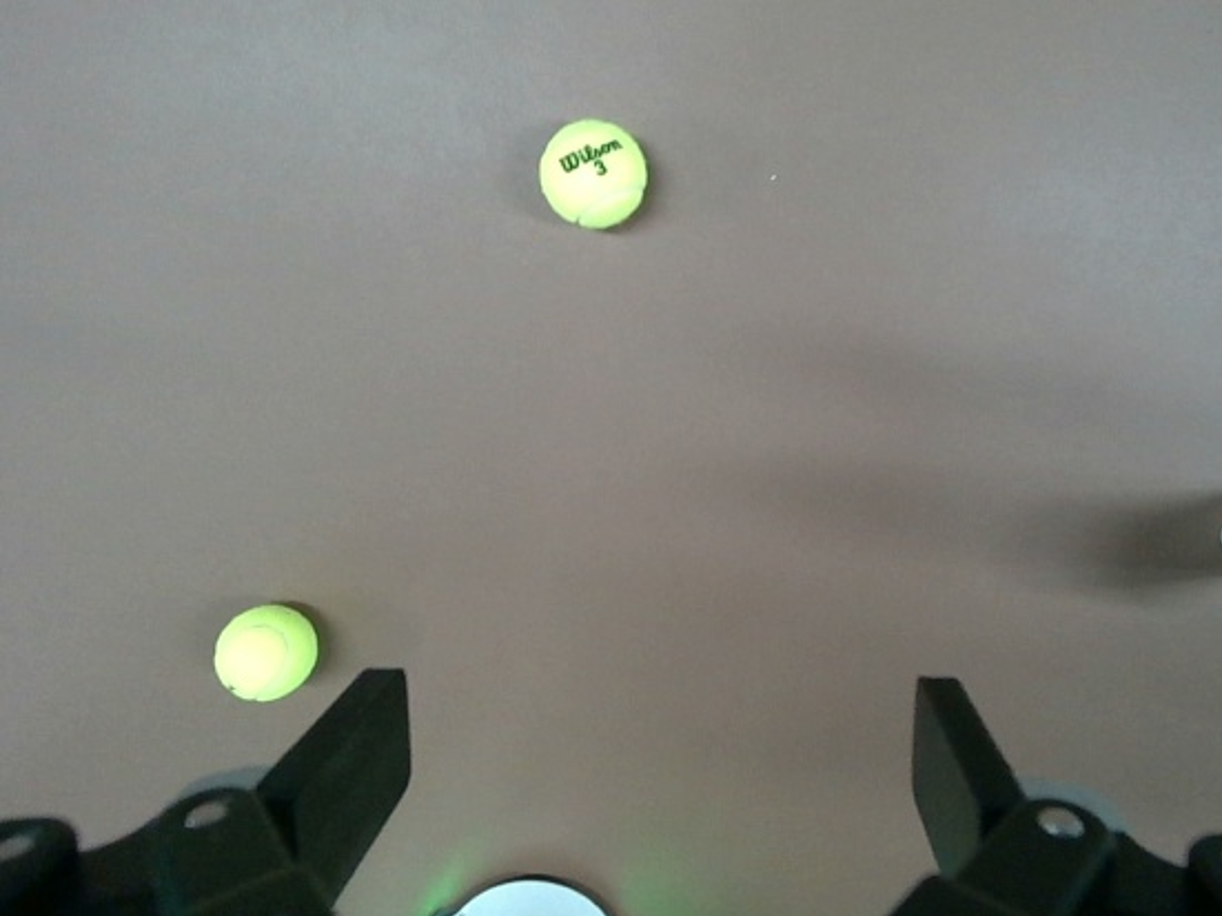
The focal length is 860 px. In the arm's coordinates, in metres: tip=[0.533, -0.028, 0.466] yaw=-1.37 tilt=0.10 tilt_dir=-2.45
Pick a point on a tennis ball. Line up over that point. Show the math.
Tennis ball: pixel (593, 163)
Where the gripper would land: (670, 371)
Offset right in the image ≈ -0.044 m
Offset up in the image ≈ 0.142 m
Image right, in the arm's axes = (cos(yaw), sin(yaw)) = (cos(-1.37), sin(-1.37)) = (0.199, -0.980)
Image up, in the arm's axes = (-sin(yaw), cos(yaw)) = (0.980, 0.199)
Move = offset right * image right + offset up * image up = -0.044 * (0.199, -0.980) + 0.142 * (0.980, 0.199) = (0.130, 0.071) m
Goal = tip + move = (0.533, -0.028) + (0.130, 0.071) = (0.663, 0.043) m
Length of the move = sqrt(0.130^2 + 0.071^2) = 0.148 m
Lined up to begin with (within 0.02 m)? 0.148 >= 0.02, so no
